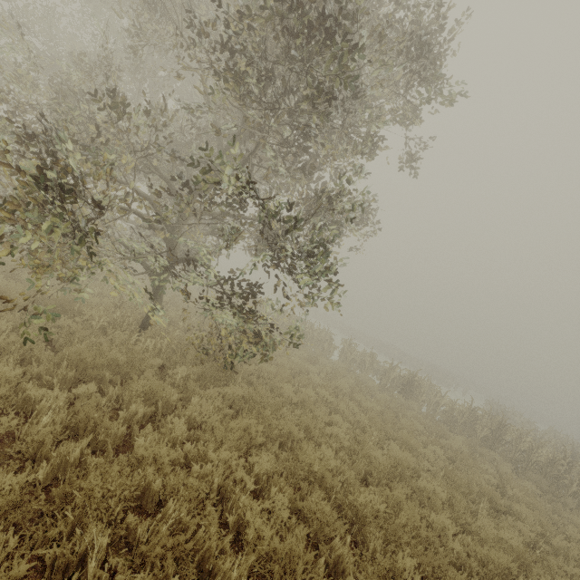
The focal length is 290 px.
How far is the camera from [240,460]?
4.31m

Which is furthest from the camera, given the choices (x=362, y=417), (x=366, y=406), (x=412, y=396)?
(x=412, y=396)

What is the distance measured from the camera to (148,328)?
757 centimetres

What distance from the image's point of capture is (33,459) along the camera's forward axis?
3.48 meters

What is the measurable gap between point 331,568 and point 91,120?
9993mm

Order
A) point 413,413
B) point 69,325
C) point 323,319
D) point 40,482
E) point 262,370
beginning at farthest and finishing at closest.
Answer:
point 323,319 → point 413,413 → point 262,370 → point 69,325 → point 40,482

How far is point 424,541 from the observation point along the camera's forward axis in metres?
4.88

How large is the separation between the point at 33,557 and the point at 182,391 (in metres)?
4.00

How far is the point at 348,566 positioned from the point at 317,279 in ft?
13.8

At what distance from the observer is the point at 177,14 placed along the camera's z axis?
675cm

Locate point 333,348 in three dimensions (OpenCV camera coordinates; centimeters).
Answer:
(258, 350, 1738)

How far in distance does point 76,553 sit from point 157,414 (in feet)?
9.19

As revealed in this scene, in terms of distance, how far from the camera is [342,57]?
362 centimetres

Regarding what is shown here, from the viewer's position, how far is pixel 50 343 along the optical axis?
20.0ft

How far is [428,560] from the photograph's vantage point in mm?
4012

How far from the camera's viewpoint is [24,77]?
6.48m

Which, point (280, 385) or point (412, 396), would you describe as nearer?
point (280, 385)

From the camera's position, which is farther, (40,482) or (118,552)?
(40,482)

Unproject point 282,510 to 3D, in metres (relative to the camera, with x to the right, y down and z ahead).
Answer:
(-0.10, 2.82, 3.71)

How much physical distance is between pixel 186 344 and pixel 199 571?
526 cm

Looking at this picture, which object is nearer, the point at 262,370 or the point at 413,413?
the point at 262,370

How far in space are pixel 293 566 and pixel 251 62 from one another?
636cm
